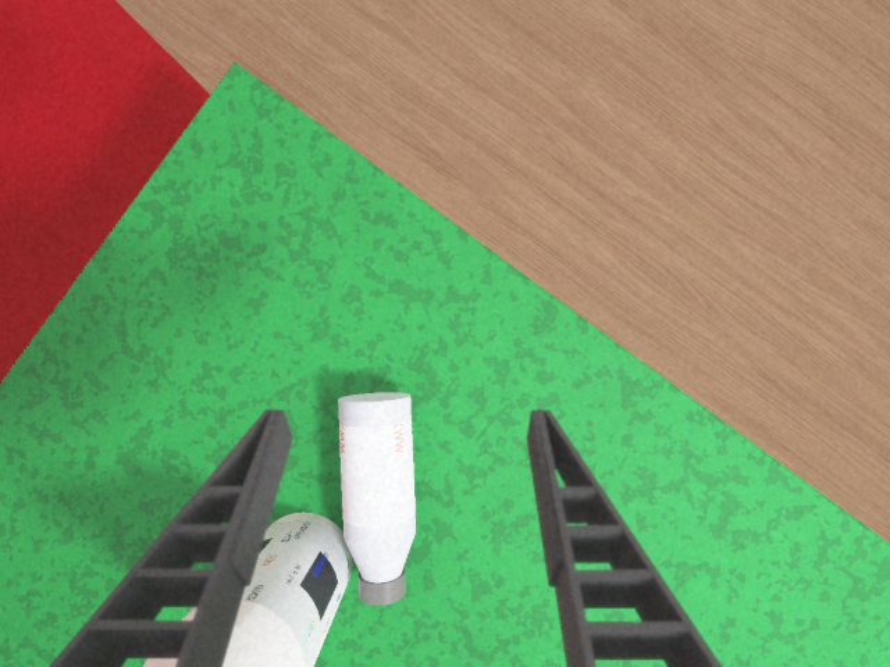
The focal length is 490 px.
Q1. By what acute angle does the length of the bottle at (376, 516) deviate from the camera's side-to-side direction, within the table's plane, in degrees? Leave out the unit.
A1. 88

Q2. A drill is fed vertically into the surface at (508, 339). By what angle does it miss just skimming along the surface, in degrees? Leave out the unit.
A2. 90

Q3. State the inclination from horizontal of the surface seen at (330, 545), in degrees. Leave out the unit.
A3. 90

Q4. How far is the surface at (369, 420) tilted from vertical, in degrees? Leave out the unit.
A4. 89

